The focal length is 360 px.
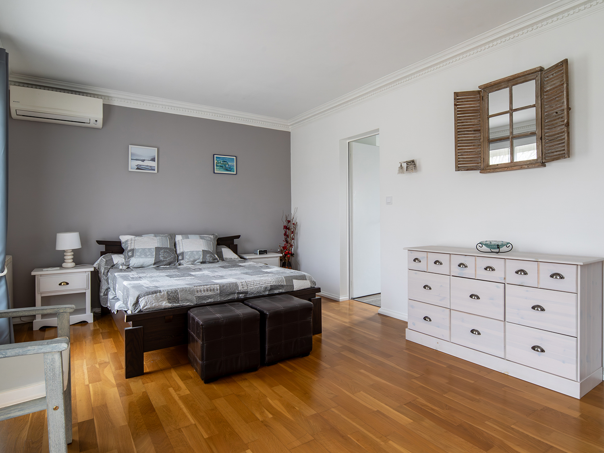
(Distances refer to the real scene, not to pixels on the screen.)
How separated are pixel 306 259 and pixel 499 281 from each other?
3482mm

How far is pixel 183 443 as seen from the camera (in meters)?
1.96

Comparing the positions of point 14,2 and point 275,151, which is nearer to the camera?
point 14,2

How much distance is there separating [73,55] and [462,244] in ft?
13.8

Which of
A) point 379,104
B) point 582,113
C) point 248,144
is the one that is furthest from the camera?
point 248,144

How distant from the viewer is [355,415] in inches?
84.2

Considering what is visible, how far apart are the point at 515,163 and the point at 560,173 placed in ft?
1.11

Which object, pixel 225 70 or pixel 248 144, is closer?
pixel 225 70

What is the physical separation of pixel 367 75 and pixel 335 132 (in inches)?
43.2

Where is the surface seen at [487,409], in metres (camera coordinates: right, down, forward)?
(1.14, 1.13, 2.13)

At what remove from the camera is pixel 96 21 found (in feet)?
10.3

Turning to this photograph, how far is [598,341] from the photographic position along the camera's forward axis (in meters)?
2.38

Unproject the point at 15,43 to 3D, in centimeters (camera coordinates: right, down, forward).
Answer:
(-260, -166, 362)

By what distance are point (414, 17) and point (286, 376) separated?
118 inches

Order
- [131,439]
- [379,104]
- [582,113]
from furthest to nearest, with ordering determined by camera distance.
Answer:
[379,104]
[582,113]
[131,439]

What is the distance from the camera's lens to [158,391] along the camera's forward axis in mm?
2597

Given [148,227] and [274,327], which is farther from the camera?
[148,227]

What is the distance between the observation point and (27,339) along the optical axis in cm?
385

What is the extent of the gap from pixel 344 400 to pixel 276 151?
4470mm

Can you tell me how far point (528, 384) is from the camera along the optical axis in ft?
7.98

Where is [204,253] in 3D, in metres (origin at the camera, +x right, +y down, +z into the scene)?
(-1.21, 0.34, 4.70)

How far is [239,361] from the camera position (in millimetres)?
2791

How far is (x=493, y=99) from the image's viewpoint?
3.06 metres
